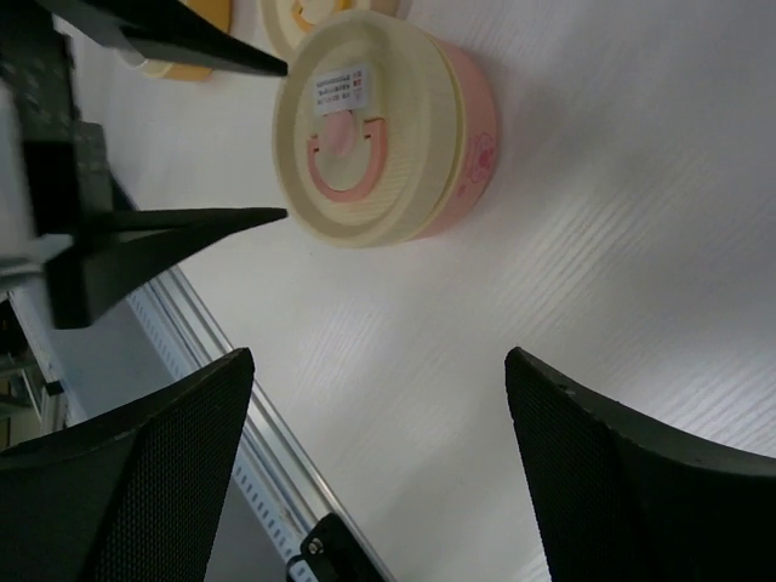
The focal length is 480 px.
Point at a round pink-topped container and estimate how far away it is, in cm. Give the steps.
Position in the image: (386, 138)
Edges: (330, 241), (432, 38)
Apparent span = √((432 − 330)² + (241 − 38)²) = 227 px
True span ≈ 10.9 cm
Distance from the camera = focal length × true span / apparent span = 480 × 10.9 / 227 = 23.0 cm
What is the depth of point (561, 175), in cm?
23.8
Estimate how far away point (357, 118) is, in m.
0.230
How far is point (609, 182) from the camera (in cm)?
22.5
